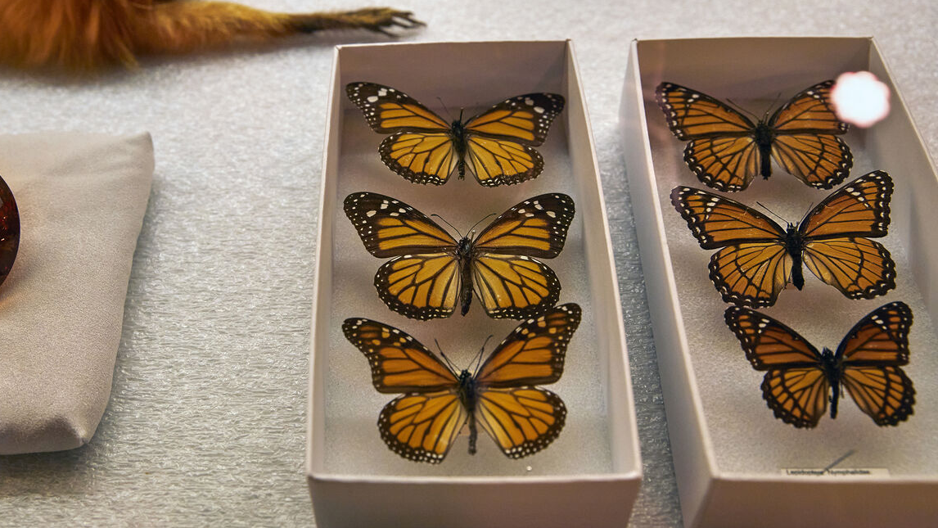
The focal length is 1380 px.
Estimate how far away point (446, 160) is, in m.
0.628
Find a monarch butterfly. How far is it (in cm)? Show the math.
Position in the image: (467, 390)
Edges: (373, 385), (559, 376)
Apparent span = sqrt((559 - 373)^2 + (385 - 376)^2) = 186 px
Physical span: about 7.1 cm
Depth = focal length * physical span / apparent span = 1380 * 7.1 / 186 = 52.7 cm
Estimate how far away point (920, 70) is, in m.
0.713
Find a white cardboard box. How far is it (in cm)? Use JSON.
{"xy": [588, 279], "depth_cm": 58.6}
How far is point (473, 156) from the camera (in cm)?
62.9
